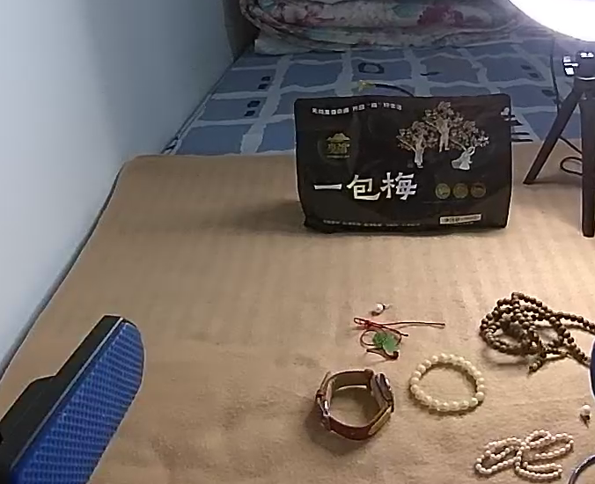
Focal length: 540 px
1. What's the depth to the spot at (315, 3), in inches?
about 47.4 inches
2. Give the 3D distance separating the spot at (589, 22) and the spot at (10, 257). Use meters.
about 0.651 meters
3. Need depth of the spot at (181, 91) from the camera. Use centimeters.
about 98.1 centimeters
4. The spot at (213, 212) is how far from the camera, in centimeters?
about 66.9 centimeters
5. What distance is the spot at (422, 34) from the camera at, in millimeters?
about 1234 millimeters
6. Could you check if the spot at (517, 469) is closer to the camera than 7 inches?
no
